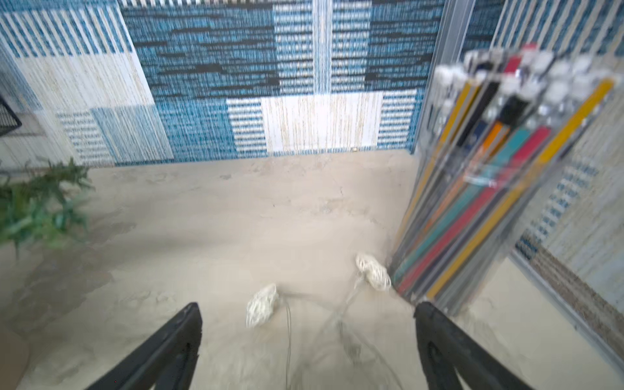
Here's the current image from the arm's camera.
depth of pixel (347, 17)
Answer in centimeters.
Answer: Estimated at 40.4 cm.
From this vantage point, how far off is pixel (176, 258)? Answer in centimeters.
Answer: I'd estimate 26.6 cm.
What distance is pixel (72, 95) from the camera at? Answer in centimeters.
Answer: The camera is 42.9 cm from pixel (72, 95).
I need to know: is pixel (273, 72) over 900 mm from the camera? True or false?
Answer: false
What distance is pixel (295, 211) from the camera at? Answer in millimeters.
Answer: The camera is 332 mm from pixel (295, 211).
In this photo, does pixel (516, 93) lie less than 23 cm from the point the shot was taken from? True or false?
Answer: true
